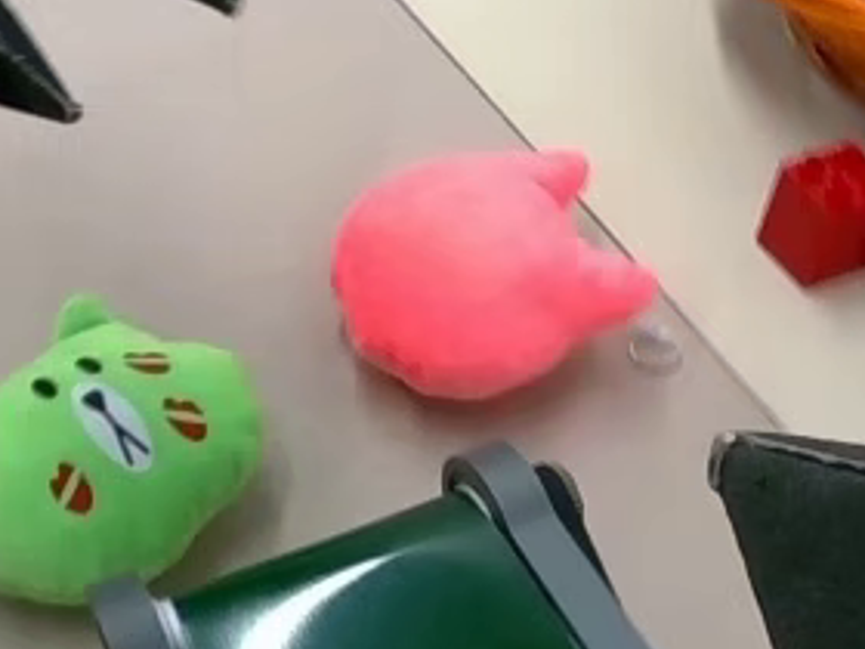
For the pink plush toy at (471,285), the width is 3 inches.
The z-distance from the camera to the pink plush toy at (471,285) is 15 inches.
